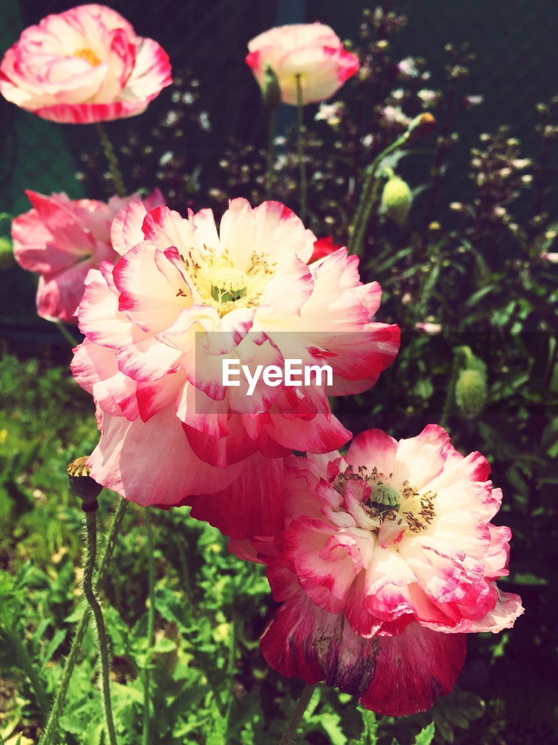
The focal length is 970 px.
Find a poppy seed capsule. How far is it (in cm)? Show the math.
Pixel: (83, 483)
Opposite edges: (75, 460), (93, 511)
Size in the image = sqrt((93 - 75)**2 + (511 - 460)**2) = 54 px
Real size ~ 1.5 cm
Depth = focal length * real size / size in the image = 970 * 1.5 / 54 = 26.9 cm
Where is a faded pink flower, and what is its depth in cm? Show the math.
Pixel: (185, 369)
Opposite edges: (161, 503), (281, 205)
Size in the image = sqrt((281 - 161)**2 + (503 - 205)**2) = 321 px
Real size ~ 8.1 cm
Depth = focal length * real size / size in the image = 970 * 8.1 / 321 = 24.5 cm
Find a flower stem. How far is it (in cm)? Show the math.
Pixel: (300, 148)
Opposite edges: (297, 75), (303, 220)
Size in the image = sqrt((303 - 297)**2 + (220 - 75)**2) = 145 px
Real size ~ 6.6 cm
Depth = focal length * real size / size in the image = 970 * 6.6 / 145 = 44.2 cm
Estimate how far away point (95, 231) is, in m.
0.382
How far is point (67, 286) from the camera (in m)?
0.374
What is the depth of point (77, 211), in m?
0.383
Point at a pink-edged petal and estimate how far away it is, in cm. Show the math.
Pixel: (154, 463)
Opposite edges: (97, 446), (228, 483)
Size in the image = sqrt((228 - 97)**2 + (483 - 446)**2) = 136 px
Real size ~ 3.3 cm
Depth = focal length * real size / size in the image = 970 * 3.3 / 136 = 23.5 cm
